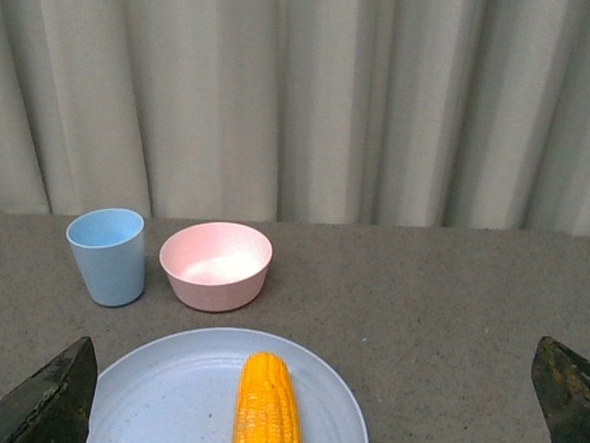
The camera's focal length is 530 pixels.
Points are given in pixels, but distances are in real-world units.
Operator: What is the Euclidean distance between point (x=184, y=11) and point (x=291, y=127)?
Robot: Approx. 18.9 centimetres
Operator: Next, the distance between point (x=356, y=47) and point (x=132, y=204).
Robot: Approx. 34.6 centimetres
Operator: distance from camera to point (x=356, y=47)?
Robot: Approx. 60.5 centimetres
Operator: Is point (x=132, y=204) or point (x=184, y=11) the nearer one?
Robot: Point (x=184, y=11)
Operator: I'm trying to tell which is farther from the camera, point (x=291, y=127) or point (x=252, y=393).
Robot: Point (x=291, y=127)
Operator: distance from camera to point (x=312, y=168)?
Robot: Approx. 69.2 centimetres
